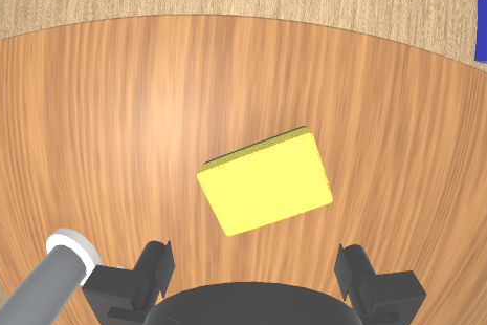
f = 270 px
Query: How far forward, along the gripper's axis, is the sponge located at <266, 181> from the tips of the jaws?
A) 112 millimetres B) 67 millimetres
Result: A)
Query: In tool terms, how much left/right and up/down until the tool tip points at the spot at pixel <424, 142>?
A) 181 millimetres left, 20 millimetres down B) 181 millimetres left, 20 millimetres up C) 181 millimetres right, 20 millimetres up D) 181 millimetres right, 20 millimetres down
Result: C)
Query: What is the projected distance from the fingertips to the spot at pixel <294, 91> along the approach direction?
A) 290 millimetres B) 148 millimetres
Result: B)
